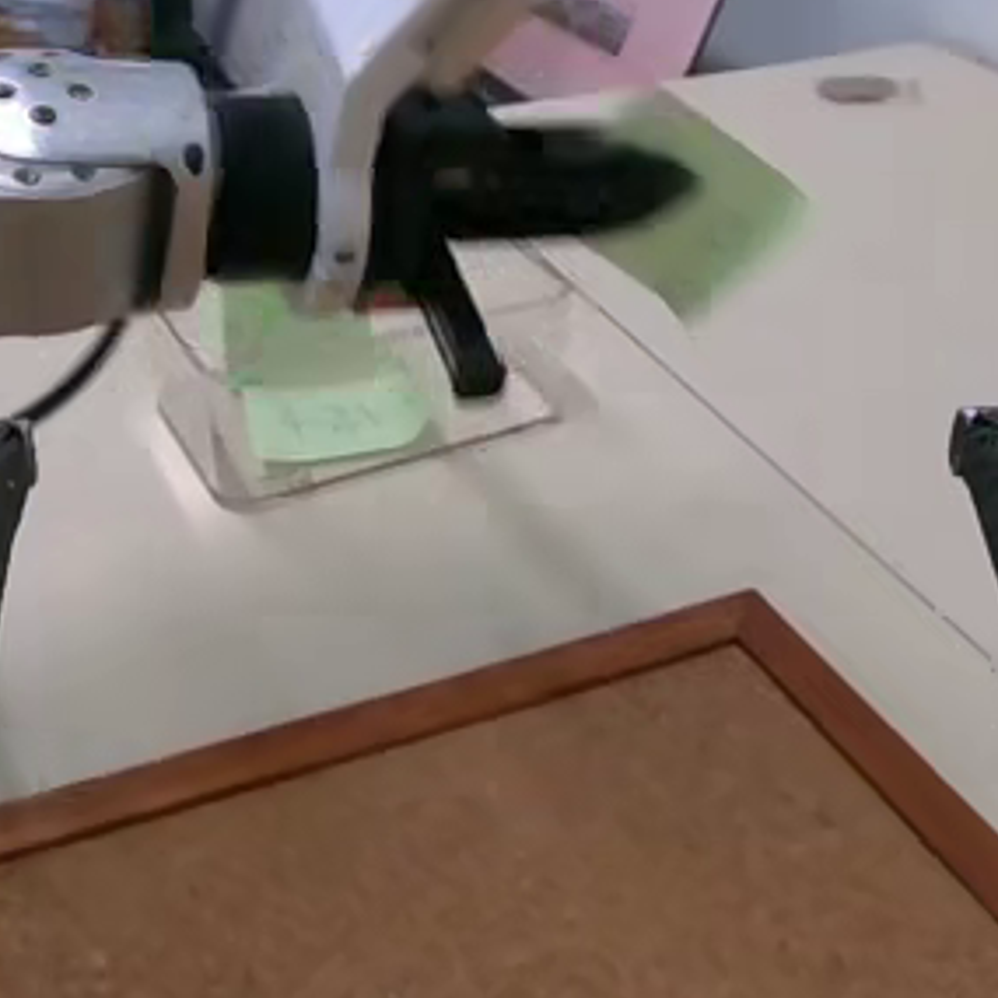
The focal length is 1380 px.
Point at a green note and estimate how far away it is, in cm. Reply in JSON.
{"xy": [691, 250], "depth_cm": 40.6}
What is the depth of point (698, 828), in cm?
34.2
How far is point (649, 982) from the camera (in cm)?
30.4
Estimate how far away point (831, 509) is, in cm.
47.6
